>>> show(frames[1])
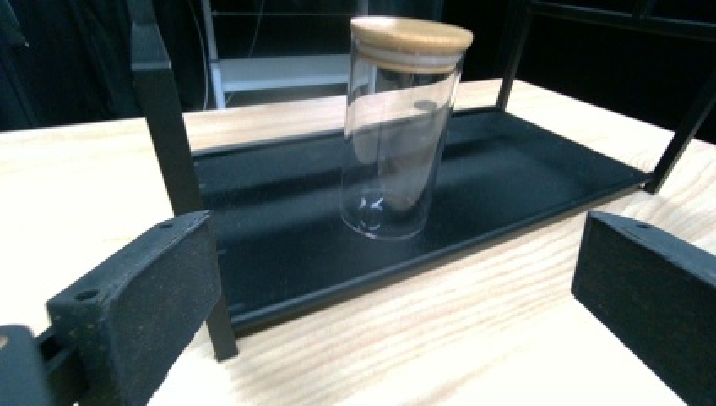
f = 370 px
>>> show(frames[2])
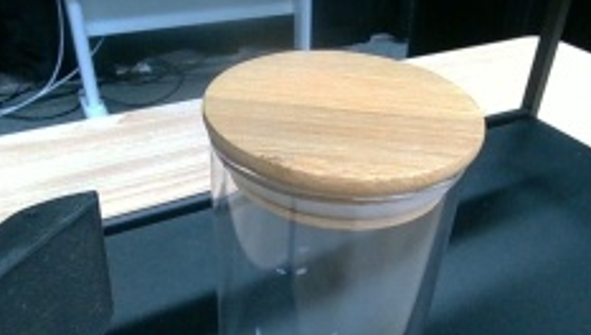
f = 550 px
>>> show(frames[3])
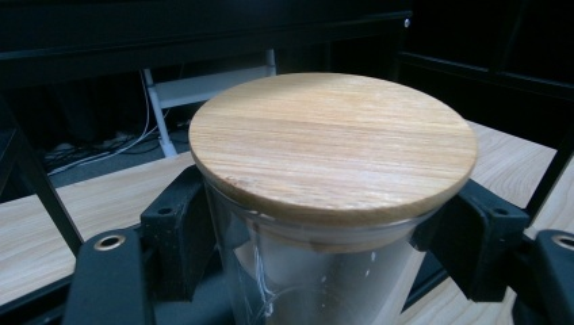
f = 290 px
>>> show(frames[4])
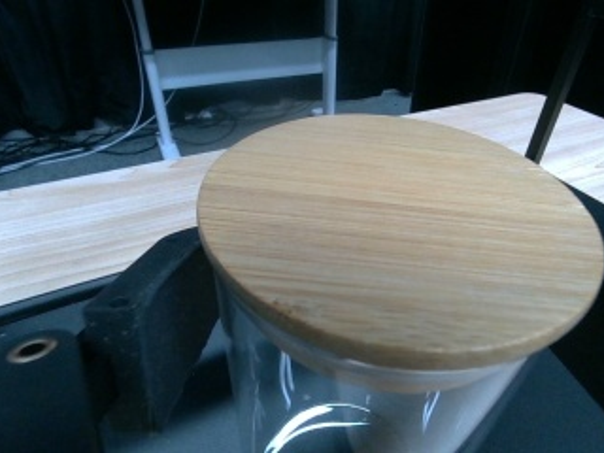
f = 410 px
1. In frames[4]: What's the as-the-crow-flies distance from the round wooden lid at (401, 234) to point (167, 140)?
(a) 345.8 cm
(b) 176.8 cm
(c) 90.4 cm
(b)
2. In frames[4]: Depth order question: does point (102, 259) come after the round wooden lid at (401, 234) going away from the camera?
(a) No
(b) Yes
(b)
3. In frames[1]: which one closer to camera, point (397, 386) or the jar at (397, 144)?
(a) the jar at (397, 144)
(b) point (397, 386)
(b)
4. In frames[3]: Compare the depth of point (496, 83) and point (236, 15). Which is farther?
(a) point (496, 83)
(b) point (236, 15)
(a)
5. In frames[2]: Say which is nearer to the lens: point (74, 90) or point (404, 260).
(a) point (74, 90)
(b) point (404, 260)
(b)
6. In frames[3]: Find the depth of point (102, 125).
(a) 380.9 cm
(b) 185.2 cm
(b)
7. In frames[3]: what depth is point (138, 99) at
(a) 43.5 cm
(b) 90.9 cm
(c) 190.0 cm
(c)
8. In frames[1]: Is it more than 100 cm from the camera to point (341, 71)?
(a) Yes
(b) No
(a)
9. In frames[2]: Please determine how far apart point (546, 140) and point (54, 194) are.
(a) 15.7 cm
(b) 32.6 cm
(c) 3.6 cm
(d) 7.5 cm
(b)
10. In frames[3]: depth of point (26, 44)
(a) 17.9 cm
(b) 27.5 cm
(a)
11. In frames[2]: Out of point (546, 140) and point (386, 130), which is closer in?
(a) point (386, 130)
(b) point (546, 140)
(a)
